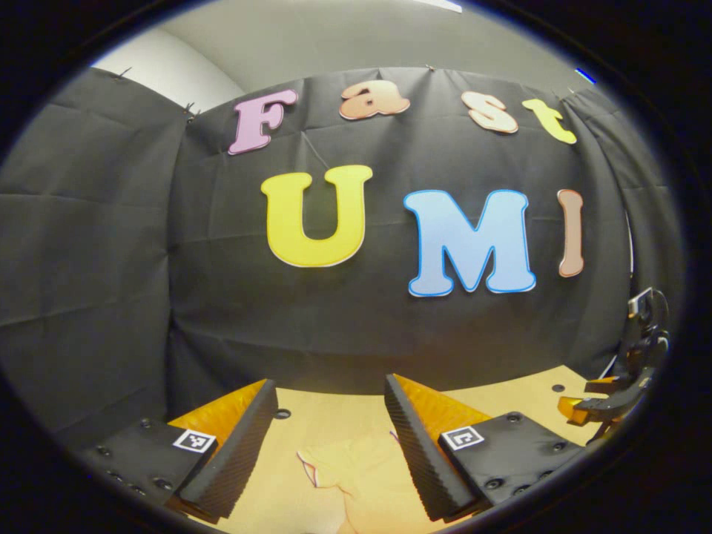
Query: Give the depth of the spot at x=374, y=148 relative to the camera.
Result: about 797 millimetres
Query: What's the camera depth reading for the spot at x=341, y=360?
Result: about 691 millimetres
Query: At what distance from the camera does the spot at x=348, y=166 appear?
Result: about 789 millimetres
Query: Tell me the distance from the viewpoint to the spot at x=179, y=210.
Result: about 914 millimetres
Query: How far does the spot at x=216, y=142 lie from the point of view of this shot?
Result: about 966 millimetres
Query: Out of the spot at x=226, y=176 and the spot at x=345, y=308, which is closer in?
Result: the spot at x=345, y=308
